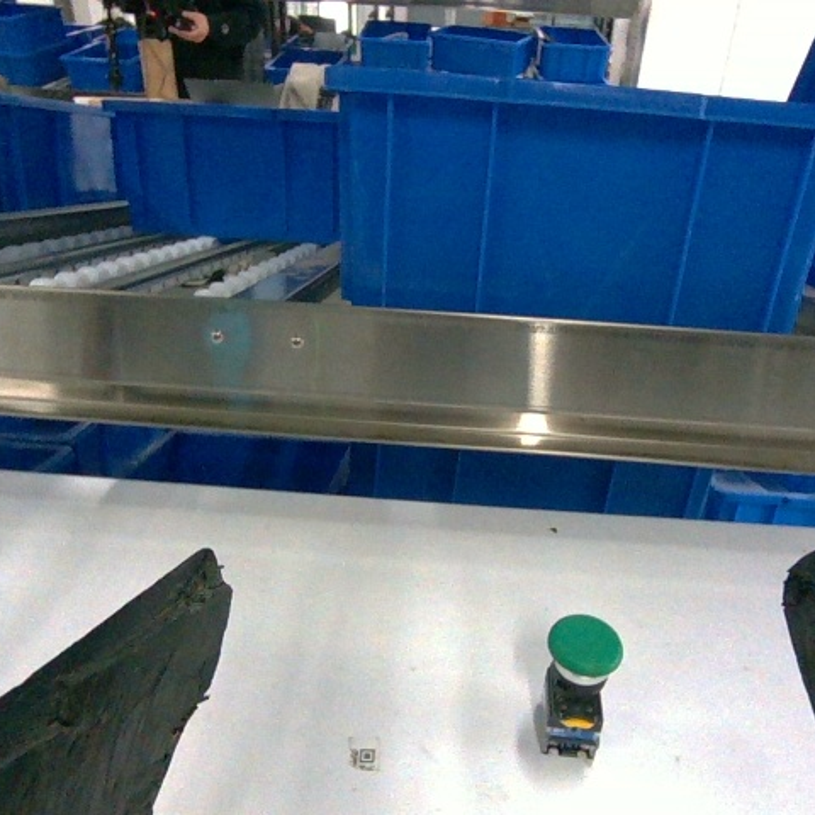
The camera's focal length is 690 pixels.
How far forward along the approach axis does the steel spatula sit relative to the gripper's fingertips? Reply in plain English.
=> There isn't a steel spatula in this view.
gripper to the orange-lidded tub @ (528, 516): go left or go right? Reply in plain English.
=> This photo doesn't show any orange-lidded tub.
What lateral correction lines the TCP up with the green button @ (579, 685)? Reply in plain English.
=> The TCP must translate sideways to align with the green button @ (579, 685), by 5.3 cm to the right.
